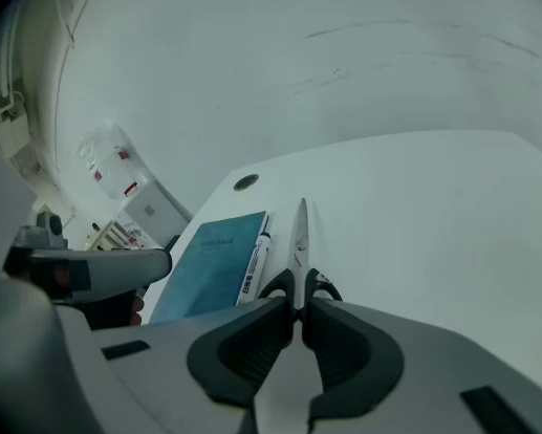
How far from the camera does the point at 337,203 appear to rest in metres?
0.206

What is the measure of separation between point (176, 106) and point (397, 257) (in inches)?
35.58

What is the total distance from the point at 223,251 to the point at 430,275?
235 mm

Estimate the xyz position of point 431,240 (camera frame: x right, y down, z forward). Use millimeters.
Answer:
(158, 24, 109)

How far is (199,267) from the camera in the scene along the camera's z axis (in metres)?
0.211

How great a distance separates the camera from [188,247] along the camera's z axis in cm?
26.5

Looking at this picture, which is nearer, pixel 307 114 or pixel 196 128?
pixel 307 114

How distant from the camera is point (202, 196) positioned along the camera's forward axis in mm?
960

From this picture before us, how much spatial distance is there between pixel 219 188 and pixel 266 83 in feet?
1.303

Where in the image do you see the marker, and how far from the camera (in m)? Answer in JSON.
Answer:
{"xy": [256, 263], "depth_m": 0.172}

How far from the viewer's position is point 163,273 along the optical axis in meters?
0.120

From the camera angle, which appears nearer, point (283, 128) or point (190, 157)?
point (283, 128)

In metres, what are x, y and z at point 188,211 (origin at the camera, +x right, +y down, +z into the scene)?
(-0.605, -0.042, 1.121)

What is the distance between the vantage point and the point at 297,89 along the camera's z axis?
44.4 cm

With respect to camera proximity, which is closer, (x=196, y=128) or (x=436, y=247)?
(x=436, y=247)

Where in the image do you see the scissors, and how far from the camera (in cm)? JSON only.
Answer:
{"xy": [300, 237], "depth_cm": 15.3}

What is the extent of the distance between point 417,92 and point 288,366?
2.368ft

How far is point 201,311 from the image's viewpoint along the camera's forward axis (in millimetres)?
154

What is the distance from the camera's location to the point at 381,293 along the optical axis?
107 millimetres
